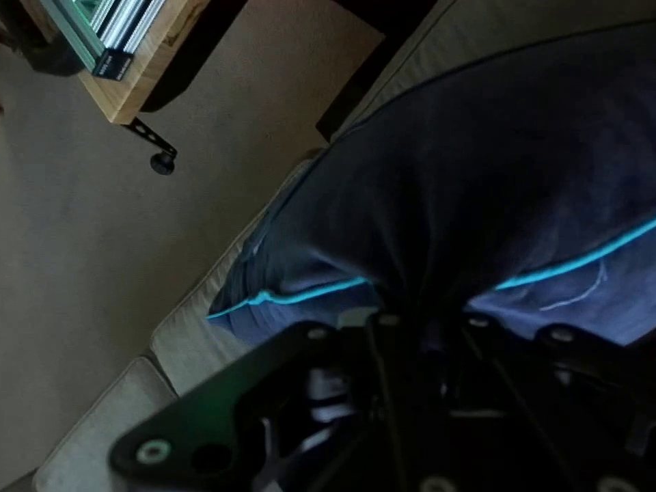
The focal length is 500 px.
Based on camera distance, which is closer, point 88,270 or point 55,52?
point 55,52

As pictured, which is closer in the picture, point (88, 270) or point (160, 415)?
point (160, 415)

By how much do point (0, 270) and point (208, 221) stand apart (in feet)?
4.207

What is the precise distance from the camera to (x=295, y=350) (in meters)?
0.113

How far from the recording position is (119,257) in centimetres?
179.6

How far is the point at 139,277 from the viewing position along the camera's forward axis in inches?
69.18

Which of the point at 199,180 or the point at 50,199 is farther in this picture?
the point at 50,199

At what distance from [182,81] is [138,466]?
0.641m

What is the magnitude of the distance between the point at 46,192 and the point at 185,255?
2.480 feet

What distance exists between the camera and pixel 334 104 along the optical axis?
115.9cm

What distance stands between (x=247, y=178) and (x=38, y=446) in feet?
5.739

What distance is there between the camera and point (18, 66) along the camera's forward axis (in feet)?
6.340

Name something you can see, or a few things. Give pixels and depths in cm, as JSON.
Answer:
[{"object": "worktable", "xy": [143, 68], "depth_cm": 58.1}]

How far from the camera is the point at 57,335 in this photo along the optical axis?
2.053 m

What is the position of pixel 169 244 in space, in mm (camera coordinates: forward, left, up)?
(1664, 533, 3)

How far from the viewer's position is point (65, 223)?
6.296 ft

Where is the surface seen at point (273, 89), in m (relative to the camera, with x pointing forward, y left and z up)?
(1.368, 0.149, 0.429)

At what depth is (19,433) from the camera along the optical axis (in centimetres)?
233.0
